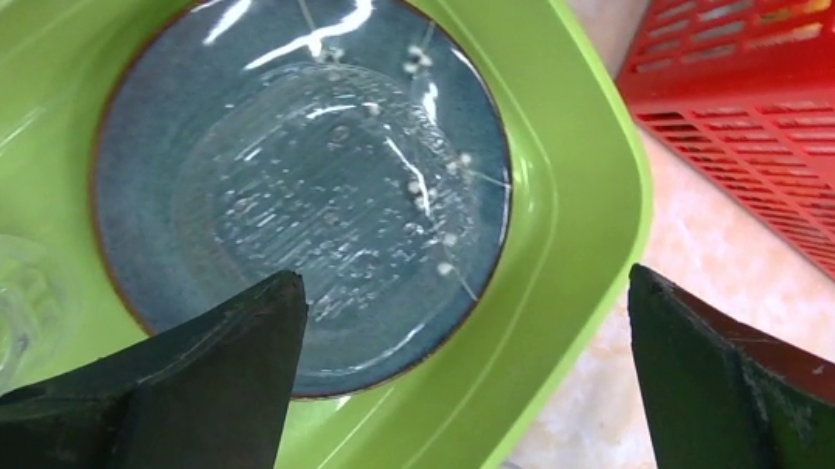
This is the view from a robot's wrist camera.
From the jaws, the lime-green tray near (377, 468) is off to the left as seen in the photo.
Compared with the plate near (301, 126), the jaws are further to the right in the image.
